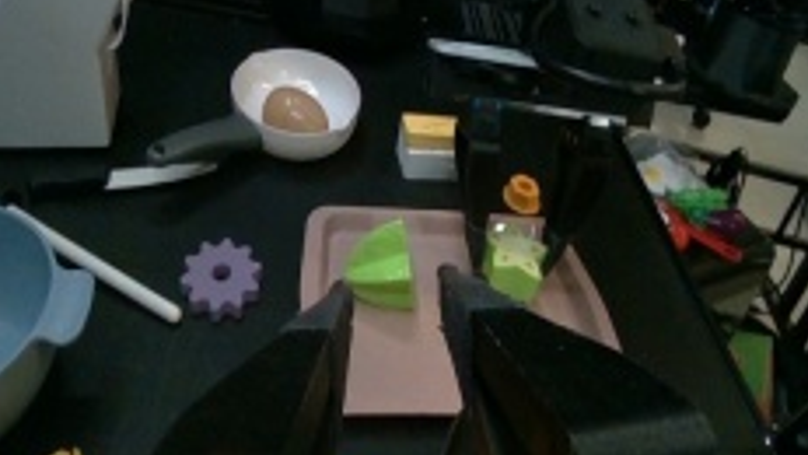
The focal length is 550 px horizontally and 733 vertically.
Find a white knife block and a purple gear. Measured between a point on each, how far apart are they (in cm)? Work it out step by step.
White knife block: at (43, 29), depth ≈ 38.6 cm
Purple gear: at (218, 281), depth ≈ 36.6 cm
Offset in the image plane ≈ 18.6 cm
Depth offset = 38.6 - 36.6 = 2.0 cm
Total distance = √(offset in the image plane² + depth offset²) = √(18.6² + 2.0²) = 18.7 cm
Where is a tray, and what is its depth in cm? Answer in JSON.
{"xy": [386, 358], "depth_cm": 35.8}
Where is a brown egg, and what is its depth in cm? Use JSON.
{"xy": [295, 103], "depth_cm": 46.7}
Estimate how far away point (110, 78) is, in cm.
43.0
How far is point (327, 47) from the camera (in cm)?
60.2
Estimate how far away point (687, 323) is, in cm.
42.9
